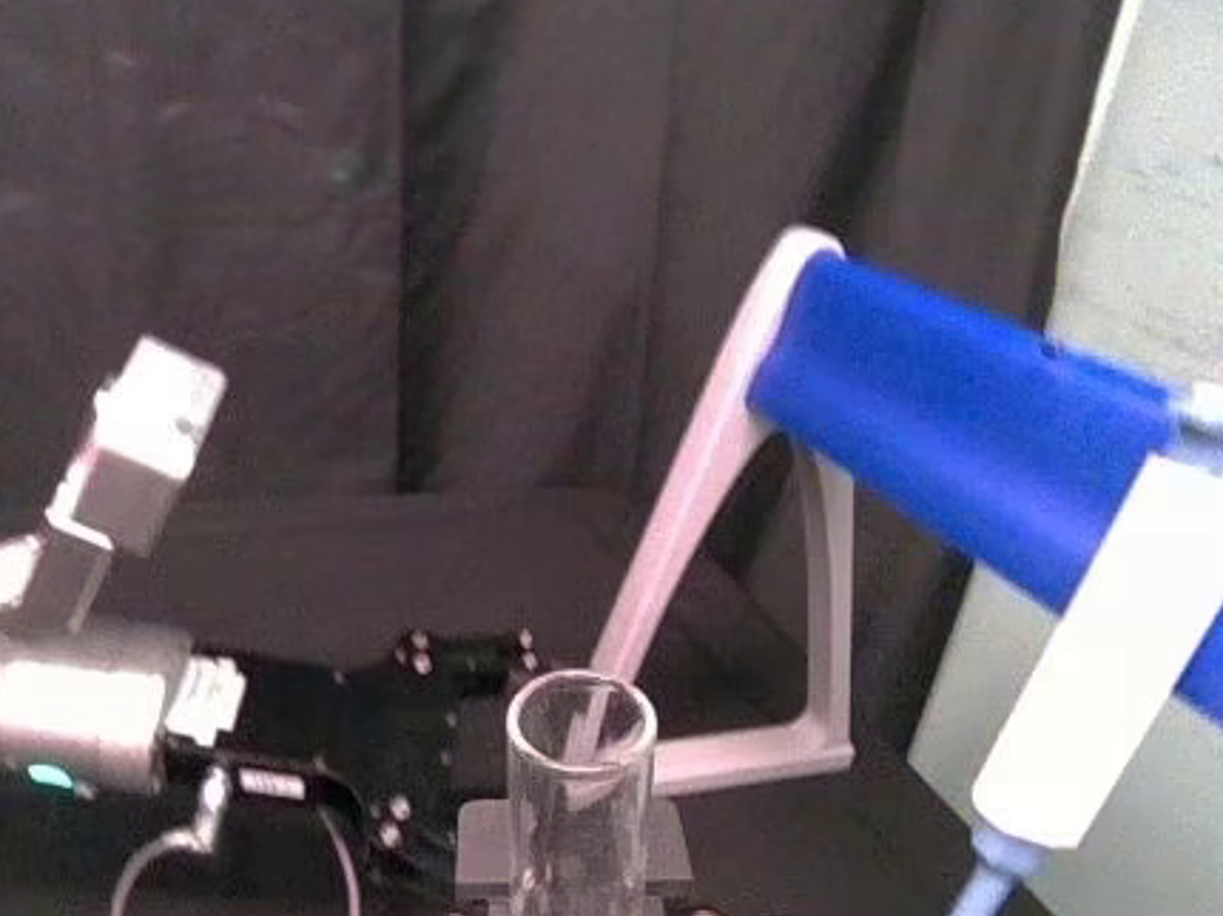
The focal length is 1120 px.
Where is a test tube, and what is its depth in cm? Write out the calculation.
Location: (578, 723)
Edges: (513, 869), (644, 869)
Apparent span = 644 - 513 = 131 px
Physical span: about 1.6 cm
Distance = focal length * physical span / apparent span = 1120 * 1.6 / 131 = 13.7 cm
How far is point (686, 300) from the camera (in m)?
0.84
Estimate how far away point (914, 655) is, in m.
0.99
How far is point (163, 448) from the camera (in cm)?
28.3
